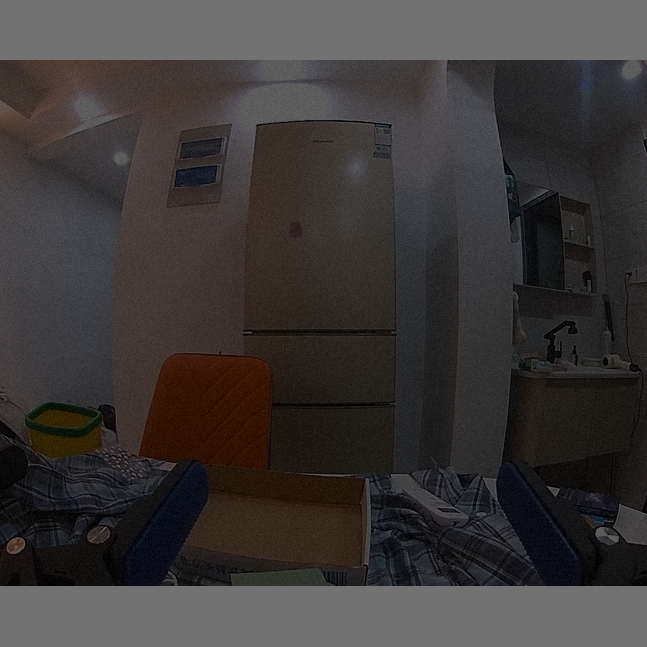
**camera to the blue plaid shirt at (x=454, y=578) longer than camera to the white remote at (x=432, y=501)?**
No

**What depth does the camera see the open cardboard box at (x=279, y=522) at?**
Approx. 0.36 m

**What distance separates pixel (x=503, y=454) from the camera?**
Approx. 1.33 m

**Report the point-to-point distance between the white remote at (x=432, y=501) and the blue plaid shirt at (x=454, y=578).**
Approx. 0.13 m

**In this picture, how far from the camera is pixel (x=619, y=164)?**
Approx. 1.40 m

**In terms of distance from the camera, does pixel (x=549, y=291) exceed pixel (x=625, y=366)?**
Yes

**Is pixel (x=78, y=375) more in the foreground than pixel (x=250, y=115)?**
No

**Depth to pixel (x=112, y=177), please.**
Approx. 2.65 m

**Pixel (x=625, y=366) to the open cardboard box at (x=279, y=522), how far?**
Approx. 1.82 m

